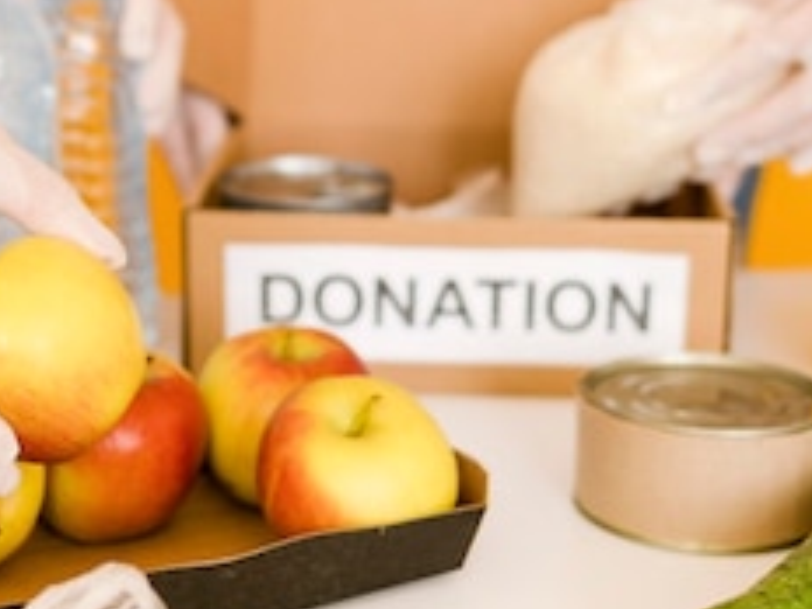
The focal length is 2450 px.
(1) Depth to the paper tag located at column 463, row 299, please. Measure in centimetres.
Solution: About 106.8 cm.
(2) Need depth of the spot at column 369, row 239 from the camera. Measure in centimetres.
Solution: About 105.3 cm.
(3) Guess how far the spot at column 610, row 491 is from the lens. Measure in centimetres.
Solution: About 93.4 cm.
